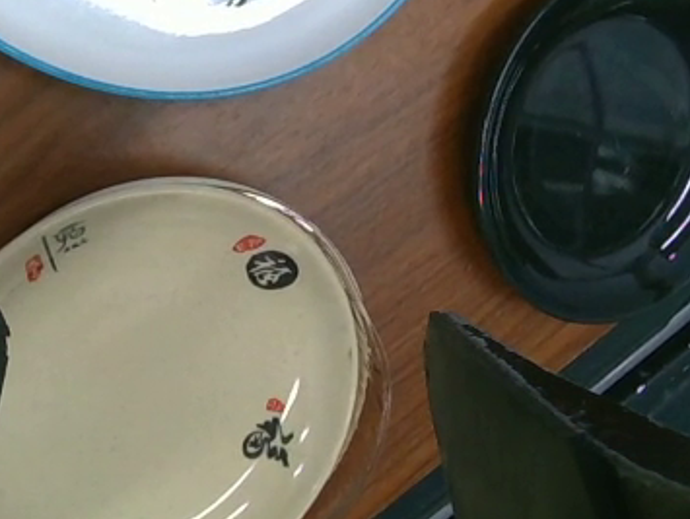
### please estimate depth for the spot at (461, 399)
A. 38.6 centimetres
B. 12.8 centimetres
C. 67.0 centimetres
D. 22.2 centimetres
B. 12.8 centimetres

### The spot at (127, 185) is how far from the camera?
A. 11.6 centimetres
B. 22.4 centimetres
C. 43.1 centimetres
B. 22.4 centimetres

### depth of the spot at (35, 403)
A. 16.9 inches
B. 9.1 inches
B. 9.1 inches

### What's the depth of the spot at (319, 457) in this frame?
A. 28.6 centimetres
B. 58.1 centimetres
A. 28.6 centimetres

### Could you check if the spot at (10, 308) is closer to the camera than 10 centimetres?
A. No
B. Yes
A. No

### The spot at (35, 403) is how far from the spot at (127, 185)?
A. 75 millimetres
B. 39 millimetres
A. 75 millimetres

